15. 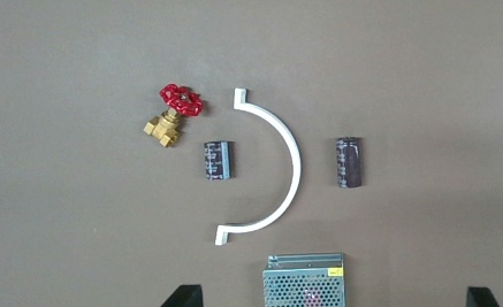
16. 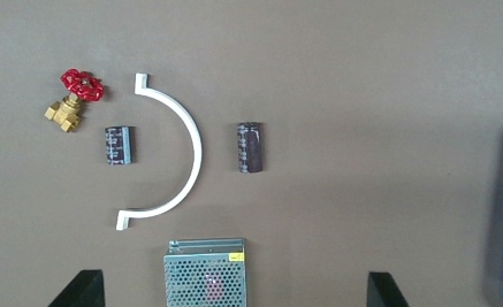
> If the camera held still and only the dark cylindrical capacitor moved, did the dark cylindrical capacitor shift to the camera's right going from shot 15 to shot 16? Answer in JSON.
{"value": "no"}
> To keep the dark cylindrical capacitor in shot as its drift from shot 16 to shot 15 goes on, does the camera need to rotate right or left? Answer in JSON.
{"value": "right"}
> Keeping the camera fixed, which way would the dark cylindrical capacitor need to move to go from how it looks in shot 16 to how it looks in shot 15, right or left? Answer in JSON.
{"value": "right"}
